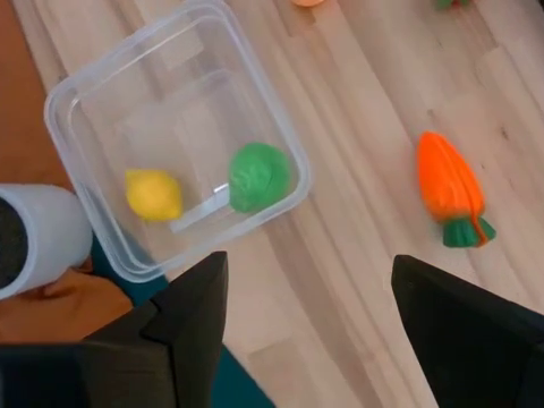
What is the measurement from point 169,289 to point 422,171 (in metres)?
0.251

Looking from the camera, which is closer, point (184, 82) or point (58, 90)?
point (58, 90)

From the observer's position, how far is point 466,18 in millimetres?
297

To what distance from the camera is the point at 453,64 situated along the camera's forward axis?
300 mm

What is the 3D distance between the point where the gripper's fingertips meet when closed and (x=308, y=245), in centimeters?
21.4

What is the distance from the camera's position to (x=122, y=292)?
0.350m

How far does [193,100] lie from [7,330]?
11.19 inches

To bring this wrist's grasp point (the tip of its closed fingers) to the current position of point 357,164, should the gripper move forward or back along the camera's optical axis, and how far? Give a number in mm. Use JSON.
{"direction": "forward", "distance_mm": 205}

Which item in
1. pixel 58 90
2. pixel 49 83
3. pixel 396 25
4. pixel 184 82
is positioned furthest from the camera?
pixel 49 83

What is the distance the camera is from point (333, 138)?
0.317 meters

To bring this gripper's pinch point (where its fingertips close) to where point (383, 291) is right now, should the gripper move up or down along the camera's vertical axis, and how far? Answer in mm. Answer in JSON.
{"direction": "down", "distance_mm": 54}

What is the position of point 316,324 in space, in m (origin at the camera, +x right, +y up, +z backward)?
(0.039, -0.105, -0.321)

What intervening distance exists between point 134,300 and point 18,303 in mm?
113

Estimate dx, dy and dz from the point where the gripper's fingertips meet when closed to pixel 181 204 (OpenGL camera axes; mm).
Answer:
(-88, 19, -209)

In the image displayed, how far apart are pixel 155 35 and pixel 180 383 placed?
0.272 meters

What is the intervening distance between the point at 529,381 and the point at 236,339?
0.983ft

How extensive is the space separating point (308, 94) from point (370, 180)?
9.1 centimetres

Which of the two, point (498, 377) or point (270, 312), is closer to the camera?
point (498, 377)

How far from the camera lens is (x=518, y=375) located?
6.2cm

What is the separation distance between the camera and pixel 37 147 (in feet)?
1.196

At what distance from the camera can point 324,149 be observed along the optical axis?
31.9cm

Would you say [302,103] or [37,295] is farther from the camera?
[37,295]

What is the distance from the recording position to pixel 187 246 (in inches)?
13.45

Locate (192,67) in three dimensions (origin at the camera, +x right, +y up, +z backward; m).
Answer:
(-0.073, 0.125, -0.339)

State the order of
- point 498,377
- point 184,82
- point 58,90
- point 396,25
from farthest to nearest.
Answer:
1. point 184,82
2. point 396,25
3. point 58,90
4. point 498,377

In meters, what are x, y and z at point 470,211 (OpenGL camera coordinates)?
(0.144, -0.005, -0.267)

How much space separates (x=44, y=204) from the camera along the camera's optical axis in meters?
0.310
